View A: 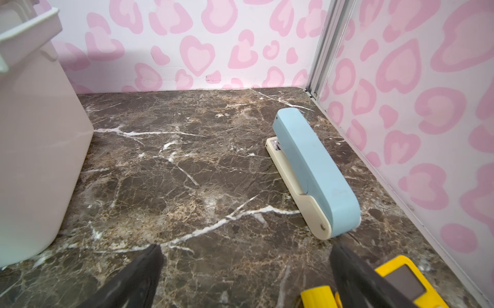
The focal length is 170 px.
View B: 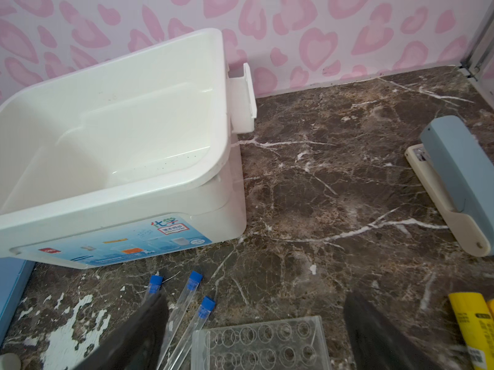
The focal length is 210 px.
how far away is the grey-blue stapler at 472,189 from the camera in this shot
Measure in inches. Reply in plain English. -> It's roughly 8.1 in from the lens.
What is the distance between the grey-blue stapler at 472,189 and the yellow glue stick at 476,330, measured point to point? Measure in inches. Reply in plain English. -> I'd say 4.9 in.
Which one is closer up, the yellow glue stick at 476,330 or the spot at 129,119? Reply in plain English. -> The yellow glue stick at 476,330 is nearer the lens.
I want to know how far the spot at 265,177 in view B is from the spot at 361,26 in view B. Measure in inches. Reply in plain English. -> My estimate is 12.6 in.
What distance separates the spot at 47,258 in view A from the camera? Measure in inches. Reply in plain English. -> 6.2 in from the camera.
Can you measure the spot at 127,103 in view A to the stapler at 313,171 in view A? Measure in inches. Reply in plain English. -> I get 13.9 in.
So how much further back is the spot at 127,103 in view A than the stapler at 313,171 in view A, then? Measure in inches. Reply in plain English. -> It's 6.2 in farther away.
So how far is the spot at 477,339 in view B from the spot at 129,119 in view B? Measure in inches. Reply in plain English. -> It's about 19.2 in.
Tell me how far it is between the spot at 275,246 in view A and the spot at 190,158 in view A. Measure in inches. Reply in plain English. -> Looks like 6.2 in.
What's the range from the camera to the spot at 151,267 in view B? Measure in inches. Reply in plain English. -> Looks like 12.2 in.
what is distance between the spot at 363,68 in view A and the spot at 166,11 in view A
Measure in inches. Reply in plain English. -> Just about 15.3 in.
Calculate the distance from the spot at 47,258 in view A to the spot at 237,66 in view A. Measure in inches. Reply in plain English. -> It comes to 16.3 in.
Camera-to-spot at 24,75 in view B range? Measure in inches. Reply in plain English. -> Roughly 19.9 in from the viewpoint.
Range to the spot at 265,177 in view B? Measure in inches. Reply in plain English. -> 13.5 in.
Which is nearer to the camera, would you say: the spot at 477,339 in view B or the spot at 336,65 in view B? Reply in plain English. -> The spot at 477,339 in view B, by the look of it.
